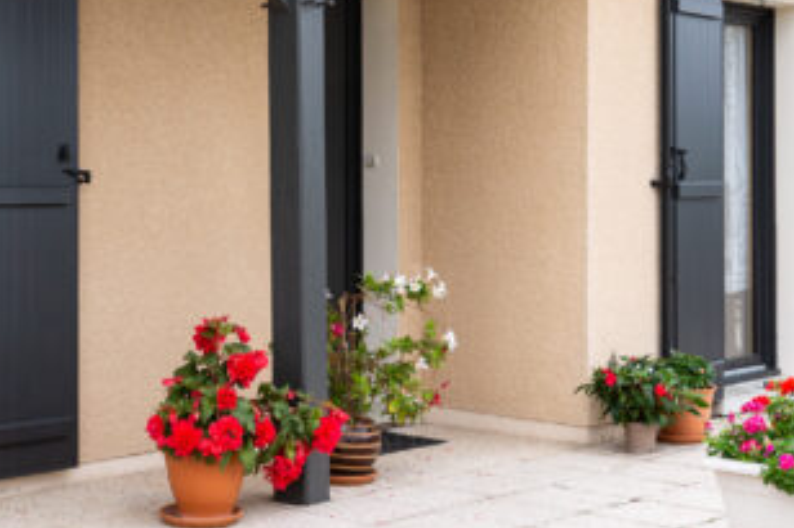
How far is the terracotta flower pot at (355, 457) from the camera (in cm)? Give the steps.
Edge pixels: (356, 421), (355, 486)
Physical size ≈ 23.2 cm
Size in pixels = √((356 − 355)² + (486 − 421)²) = 65 px
Focal length ≈ 1590 px
Depth = focal length × physical size / size in pixels = 1590 × 23.2 / 65 = 567.5 cm
